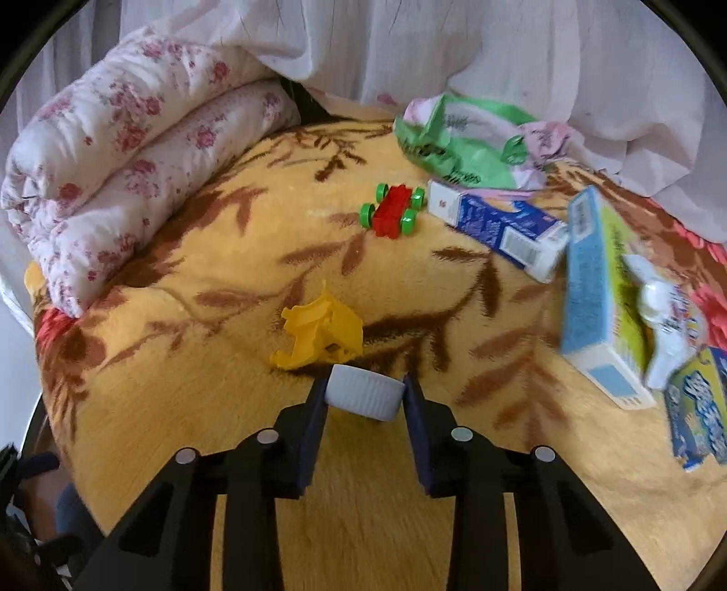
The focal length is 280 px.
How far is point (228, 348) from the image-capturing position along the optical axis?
15.5cm

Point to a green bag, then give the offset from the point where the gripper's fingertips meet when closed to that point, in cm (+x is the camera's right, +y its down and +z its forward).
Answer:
[459,141], offset (6.3, -15.7, 2.9)

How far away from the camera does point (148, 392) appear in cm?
13.0

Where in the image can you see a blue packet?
(702, 413)

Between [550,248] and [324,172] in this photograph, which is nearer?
[550,248]

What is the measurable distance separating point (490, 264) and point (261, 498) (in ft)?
0.63

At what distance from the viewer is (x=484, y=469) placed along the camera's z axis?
61mm

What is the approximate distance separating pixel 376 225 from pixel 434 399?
129mm

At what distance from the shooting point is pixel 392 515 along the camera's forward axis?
0.299ft

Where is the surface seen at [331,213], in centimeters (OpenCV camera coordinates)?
(-3.0, -8.8, 22.9)

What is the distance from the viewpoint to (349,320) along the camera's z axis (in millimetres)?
156

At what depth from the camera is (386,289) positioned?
7.17 inches

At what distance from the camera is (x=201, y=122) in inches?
11.12

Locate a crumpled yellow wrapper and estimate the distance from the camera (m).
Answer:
(321,334), 0.141 m

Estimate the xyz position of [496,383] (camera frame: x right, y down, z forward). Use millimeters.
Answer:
(72, 38, 140)

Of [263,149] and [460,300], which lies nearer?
[460,300]

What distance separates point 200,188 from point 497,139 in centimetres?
38.2

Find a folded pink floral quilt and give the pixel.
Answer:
[135, 159]

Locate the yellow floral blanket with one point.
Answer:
(226, 363)

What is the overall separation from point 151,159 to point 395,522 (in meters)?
0.43

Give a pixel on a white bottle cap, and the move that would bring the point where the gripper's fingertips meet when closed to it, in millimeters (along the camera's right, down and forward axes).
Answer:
(366, 397), offset (-1, -6, -28)

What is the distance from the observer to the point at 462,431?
0.08 metres
